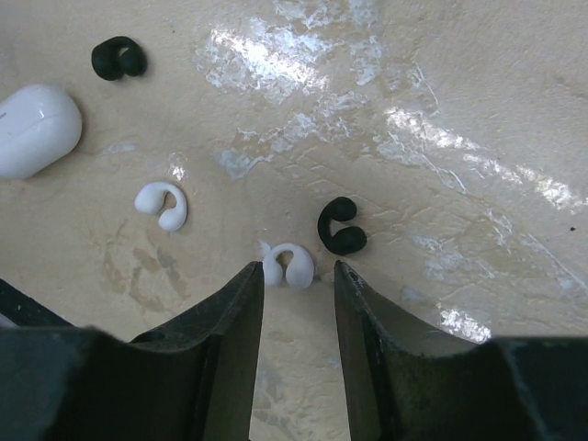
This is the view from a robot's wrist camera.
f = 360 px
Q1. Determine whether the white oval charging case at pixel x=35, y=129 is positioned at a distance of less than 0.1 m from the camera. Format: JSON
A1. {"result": false}

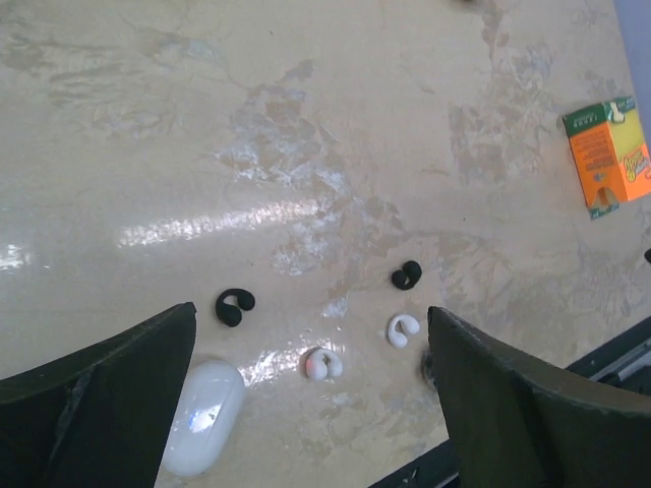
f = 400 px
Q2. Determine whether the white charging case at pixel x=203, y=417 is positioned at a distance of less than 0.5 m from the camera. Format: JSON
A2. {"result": true}

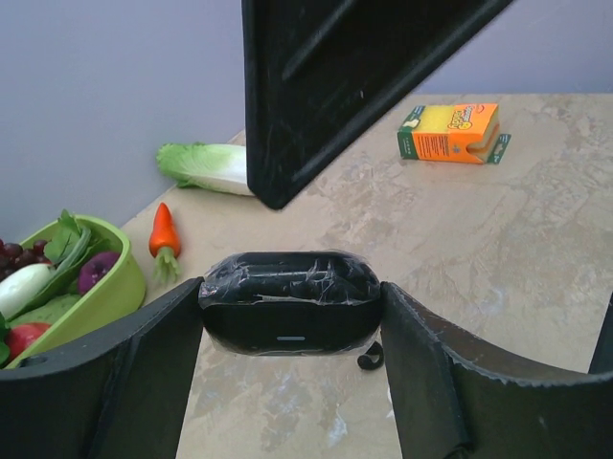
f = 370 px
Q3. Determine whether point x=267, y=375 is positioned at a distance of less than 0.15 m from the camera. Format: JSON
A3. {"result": false}

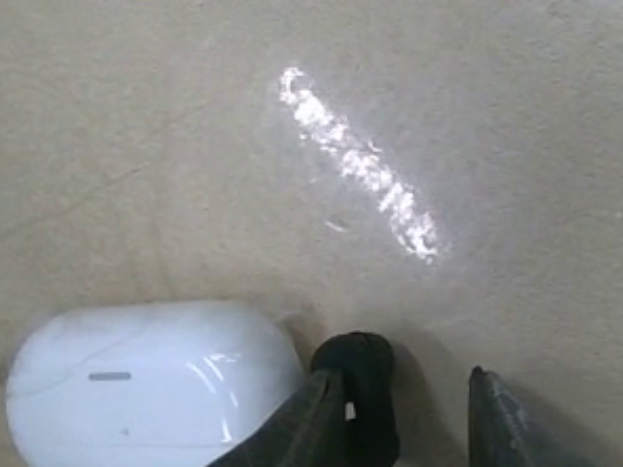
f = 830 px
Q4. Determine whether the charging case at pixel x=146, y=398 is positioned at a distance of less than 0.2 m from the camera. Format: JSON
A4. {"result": true}

